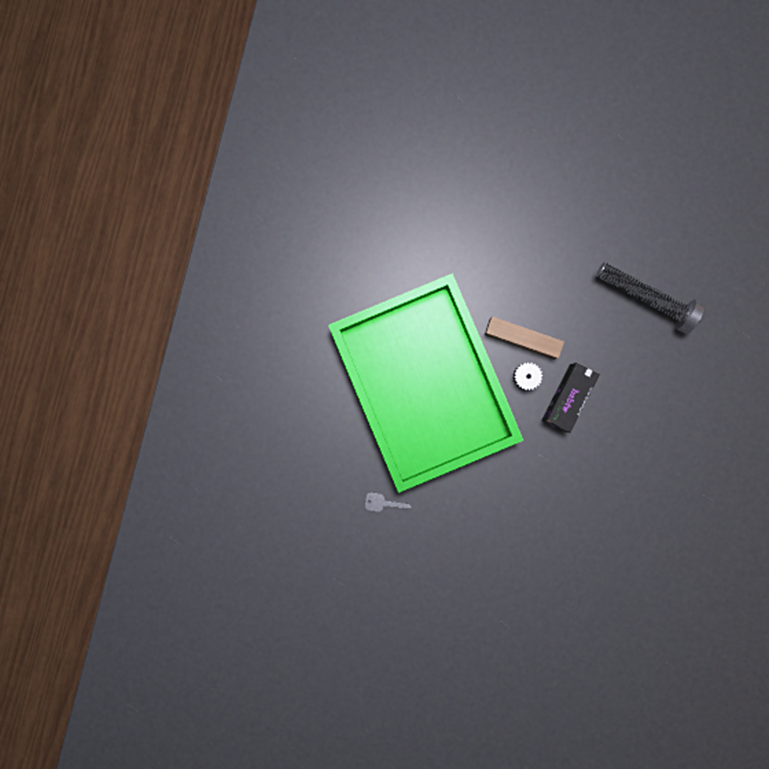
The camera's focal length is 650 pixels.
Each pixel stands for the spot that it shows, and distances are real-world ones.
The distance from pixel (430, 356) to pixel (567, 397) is 16 cm.
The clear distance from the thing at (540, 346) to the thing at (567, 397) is 2 cm.
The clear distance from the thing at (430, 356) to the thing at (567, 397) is 3 cm.
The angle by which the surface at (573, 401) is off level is 0°.
